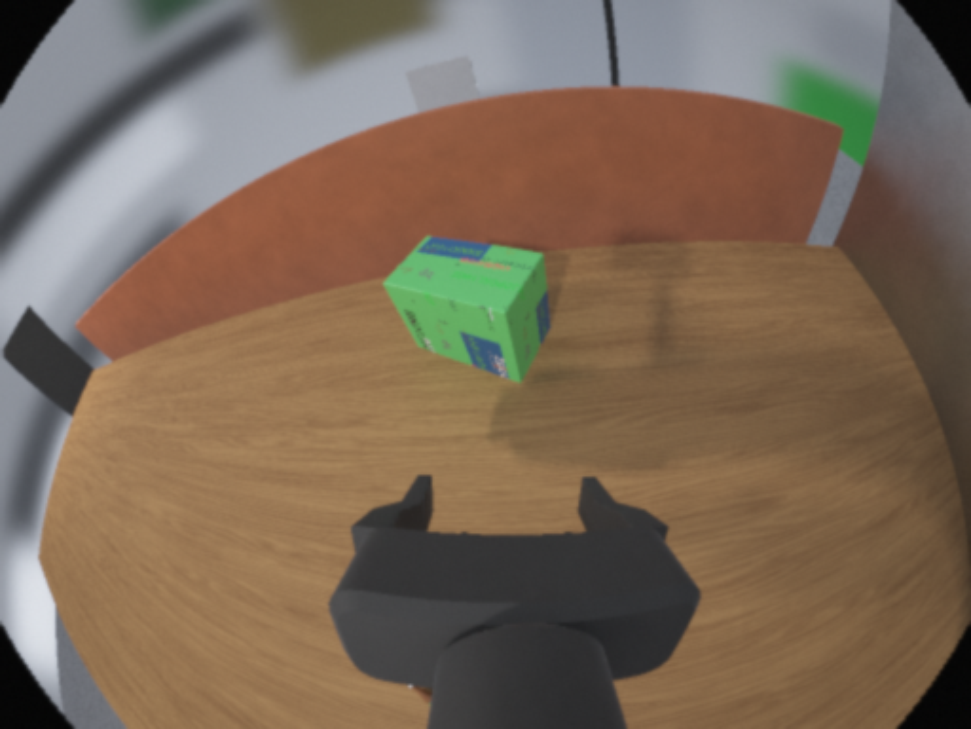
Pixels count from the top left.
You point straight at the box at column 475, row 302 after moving two centimetres to the left and ten centimetres up.
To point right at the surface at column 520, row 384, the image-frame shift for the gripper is up.
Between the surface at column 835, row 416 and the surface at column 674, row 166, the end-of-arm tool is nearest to the surface at column 835, row 416.
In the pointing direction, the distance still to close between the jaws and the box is seven centimetres.
